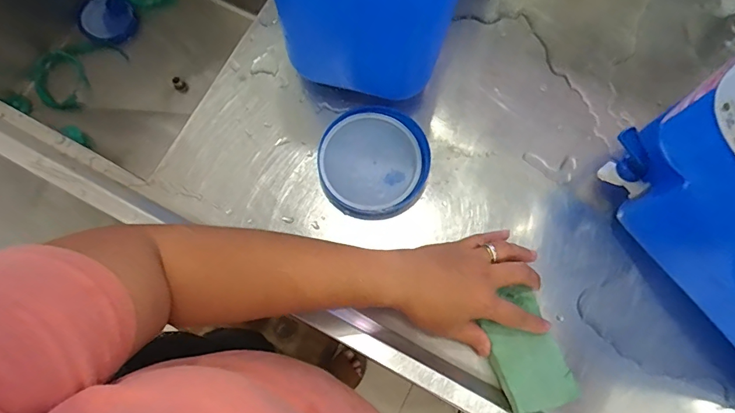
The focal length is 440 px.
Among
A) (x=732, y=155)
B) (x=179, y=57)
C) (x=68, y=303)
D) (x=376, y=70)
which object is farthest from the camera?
(x=179, y=57)

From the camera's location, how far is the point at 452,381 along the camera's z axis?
437 mm

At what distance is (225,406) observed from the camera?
208 mm

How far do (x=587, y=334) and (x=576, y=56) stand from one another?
32.2 cm

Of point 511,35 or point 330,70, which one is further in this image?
point 511,35

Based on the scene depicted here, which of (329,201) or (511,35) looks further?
(511,35)

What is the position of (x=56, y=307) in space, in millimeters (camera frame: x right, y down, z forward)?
(-157, 51, 218)

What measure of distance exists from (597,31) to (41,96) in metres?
1.037

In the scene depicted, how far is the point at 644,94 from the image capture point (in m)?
0.526

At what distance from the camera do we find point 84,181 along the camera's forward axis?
489 mm

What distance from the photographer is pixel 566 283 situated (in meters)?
0.473

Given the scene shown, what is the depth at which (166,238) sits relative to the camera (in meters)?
0.315

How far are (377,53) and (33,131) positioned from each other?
0.416 metres

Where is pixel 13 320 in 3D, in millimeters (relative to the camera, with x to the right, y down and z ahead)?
(-162, 53, 199)

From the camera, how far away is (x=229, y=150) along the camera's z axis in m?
0.512

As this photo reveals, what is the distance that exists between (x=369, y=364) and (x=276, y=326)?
1.003 ft

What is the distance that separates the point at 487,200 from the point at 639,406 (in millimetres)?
251

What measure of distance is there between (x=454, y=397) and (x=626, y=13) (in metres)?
0.496

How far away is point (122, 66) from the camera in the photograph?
0.948 metres

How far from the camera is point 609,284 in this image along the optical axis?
0.469m

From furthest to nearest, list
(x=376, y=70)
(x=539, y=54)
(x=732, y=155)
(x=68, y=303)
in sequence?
(x=539, y=54), (x=376, y=70), (x=732, y=155), (x=68, y=303)

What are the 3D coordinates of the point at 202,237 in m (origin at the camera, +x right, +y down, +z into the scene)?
(-0.122, 0.024, 0.326)

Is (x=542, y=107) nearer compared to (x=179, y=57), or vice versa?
(x=542, y=107)
